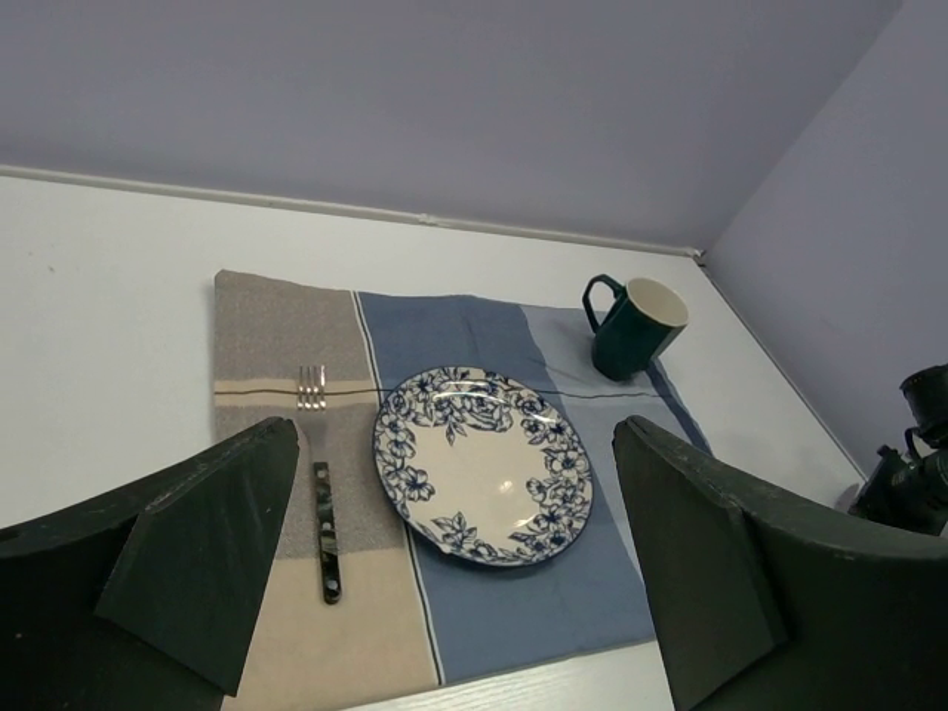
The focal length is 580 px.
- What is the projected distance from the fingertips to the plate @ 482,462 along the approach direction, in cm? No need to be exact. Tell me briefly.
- Roughly 19 cm ahead of the tips.
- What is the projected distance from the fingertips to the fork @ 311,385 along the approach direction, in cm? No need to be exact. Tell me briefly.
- Roughly 24 cm ahead of the tips.
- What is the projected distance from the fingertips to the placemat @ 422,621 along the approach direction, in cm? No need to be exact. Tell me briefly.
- Roughly 4 cm ahead of the tips.
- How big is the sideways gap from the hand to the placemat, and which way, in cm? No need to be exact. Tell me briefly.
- Something like 4 cm left.
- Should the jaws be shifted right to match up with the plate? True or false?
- True.
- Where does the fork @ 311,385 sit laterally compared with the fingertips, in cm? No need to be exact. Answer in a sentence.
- My estimate is 15 cm left.
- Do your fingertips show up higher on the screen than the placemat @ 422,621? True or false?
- True.
